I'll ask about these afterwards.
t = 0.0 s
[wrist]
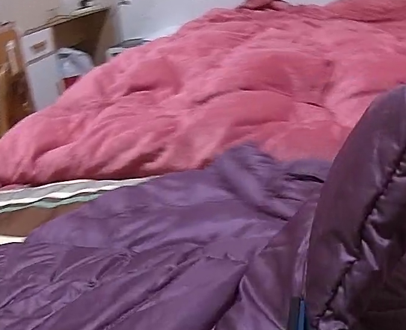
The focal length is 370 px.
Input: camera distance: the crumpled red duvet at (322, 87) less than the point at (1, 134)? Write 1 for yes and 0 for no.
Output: 1
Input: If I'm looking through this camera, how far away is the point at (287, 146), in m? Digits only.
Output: 0.490
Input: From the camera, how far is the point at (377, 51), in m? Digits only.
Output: 0.742
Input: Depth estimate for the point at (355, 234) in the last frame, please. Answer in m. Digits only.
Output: 0.100
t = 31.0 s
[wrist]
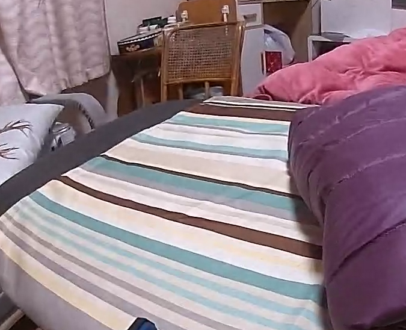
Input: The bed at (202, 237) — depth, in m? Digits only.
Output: 0.351
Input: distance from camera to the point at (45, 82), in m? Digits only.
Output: 1.522
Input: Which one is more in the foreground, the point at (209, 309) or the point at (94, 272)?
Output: point at (209, 309)
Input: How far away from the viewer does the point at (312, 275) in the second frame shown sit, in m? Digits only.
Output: 0.276
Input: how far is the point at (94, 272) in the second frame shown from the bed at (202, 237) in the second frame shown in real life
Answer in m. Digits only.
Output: 0.111
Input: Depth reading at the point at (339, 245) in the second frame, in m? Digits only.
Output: 0.245
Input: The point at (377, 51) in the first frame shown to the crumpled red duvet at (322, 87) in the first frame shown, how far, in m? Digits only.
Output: 0.191
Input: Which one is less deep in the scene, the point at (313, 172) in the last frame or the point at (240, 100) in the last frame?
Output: point at (313, 172) in the last frame
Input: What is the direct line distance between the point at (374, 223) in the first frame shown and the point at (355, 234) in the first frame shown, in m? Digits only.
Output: 0.007
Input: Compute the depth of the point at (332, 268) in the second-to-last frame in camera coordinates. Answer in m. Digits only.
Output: 0.105
